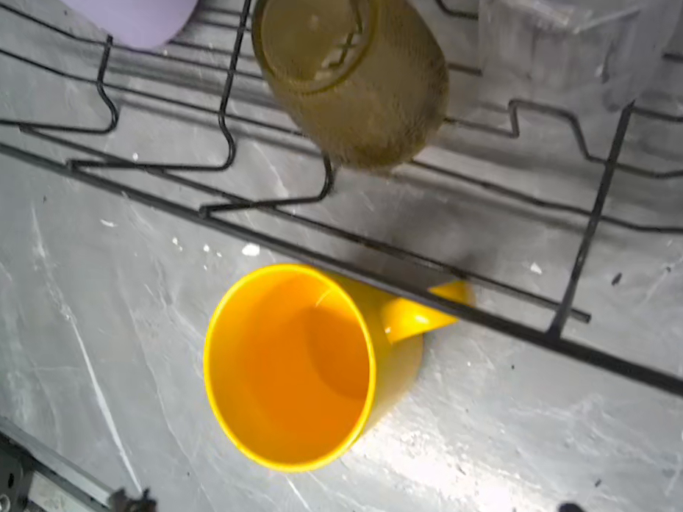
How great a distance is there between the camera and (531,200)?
263 mm

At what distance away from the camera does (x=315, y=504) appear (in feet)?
1.01

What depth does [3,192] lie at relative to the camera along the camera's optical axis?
0.42m

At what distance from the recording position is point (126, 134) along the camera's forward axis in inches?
14.63

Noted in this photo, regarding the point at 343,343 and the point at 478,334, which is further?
the point at 343,343

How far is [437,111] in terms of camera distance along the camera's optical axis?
0.724 feet

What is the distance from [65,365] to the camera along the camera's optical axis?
0.39 meters

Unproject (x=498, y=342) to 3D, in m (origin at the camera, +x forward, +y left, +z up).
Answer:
(0.269, -0.087, -0.044)

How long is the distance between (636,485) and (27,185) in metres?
0.47

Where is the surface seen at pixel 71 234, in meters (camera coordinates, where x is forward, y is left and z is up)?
(0.390, 0.209, 0.016)

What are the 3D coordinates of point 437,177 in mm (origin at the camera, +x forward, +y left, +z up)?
(283, -57, 43)

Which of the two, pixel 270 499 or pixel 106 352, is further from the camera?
pixel 106 352

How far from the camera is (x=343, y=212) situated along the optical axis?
0.30 meters

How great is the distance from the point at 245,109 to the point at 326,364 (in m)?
0.17

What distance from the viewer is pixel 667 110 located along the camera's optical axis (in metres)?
0.24

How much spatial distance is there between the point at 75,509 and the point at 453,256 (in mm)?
332

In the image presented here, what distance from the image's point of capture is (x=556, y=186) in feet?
0.85

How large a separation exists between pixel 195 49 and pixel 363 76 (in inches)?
8.75

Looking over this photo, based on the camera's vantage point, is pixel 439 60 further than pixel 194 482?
No

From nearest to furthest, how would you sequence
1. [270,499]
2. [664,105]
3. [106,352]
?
[664,105]
[270,499]
[106,352]

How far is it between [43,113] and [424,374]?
35.9 cm

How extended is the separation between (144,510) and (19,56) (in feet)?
1.49

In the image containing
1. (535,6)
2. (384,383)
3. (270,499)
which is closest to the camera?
(535,6)
